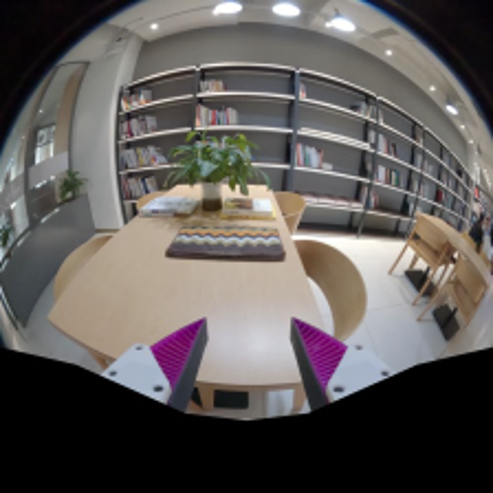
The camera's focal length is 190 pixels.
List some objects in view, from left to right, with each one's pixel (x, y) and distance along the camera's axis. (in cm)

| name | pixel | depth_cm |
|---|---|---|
| wooden chair | [146, 199] | 108.9 |
| book | [163, 205] | 81.1 |
| book | [260, 207] | 78.5 |
| wooden chair | [291, 205] | 123.7 |
| wooden chair | [331, 269] | 62.7 |

